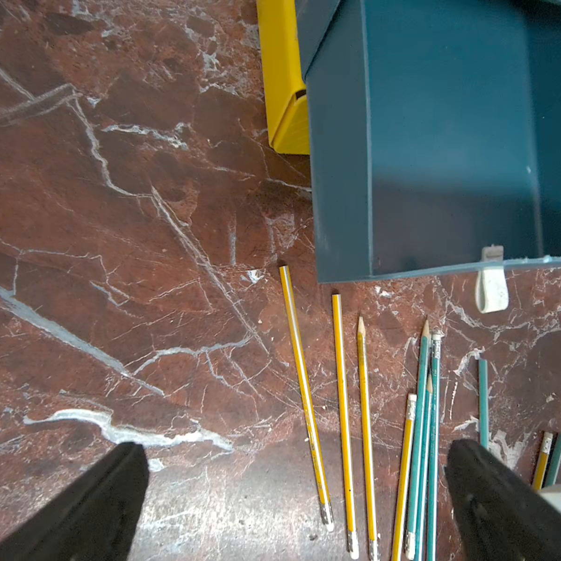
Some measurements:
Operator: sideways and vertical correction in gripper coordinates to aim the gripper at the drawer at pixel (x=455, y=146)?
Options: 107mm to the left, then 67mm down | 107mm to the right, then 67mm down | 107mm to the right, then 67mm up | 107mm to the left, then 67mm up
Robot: 107mm to the right, then 67mm up
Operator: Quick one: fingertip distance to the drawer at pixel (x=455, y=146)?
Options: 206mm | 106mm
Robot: 206mm
